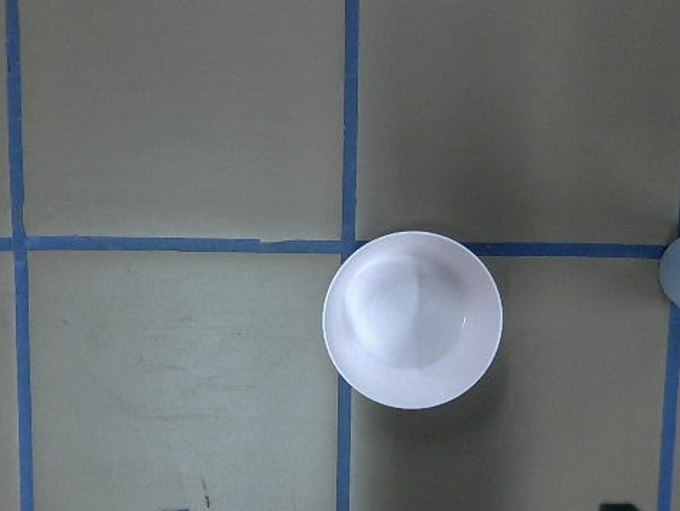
Checking: how far is the point at (288, 234) from my camera right now?
a: 81.3 cm
b: 48.3 cm
-> b
How far into the scene is the point at (549, 498), counting from the camera?
a: 105.6 cm
b: 49.1 cm
-> b
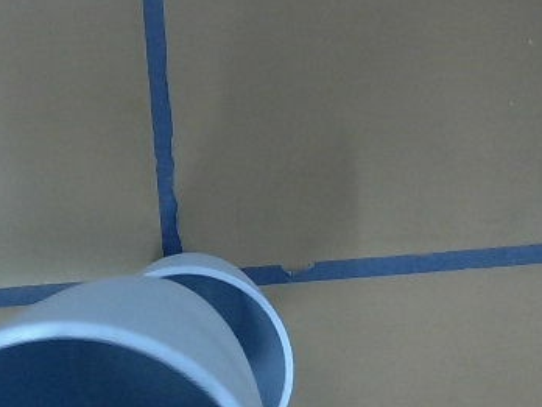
Checking: how far is the point at (407, 122) from my camera right now?
a: 36.1 cm
b: 73.7 cm
c: 17.7 cm
-> a
How far into the scene is the point at (461, 336), counting from the camera?
a: 60.9 cm
b: 37.3 cm
-> b
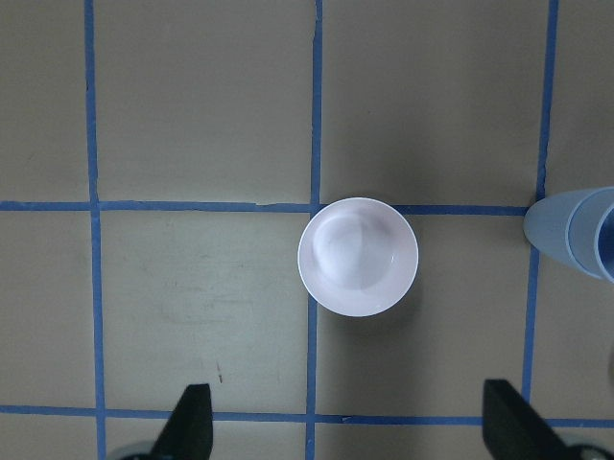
Checking: how far is the point at (32, 232) from my camera right now?
a: 69.9 cm
b: 49.1 cm
-> b
How far into the scene is the point at (5, 268), counting from the camera?
a: 49.5 cm
b: 70.4 cm
-> a
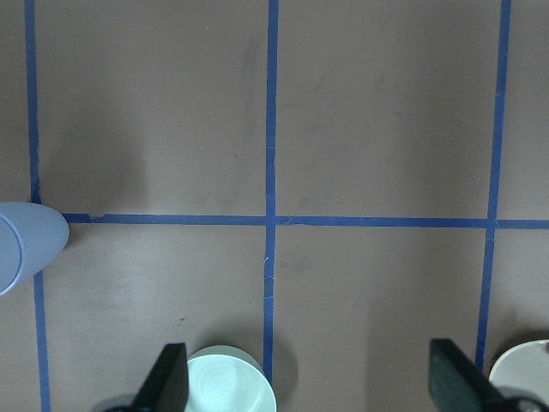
Checking: how far is the point at (72, 190) from my camera right now?
a: 23.8 cm
b: 41.3 cm
-> b
How far into the scene is the point at (465, 284), counting from the camera?
a: 72.1 cm
b: 43.3 cm
-> b
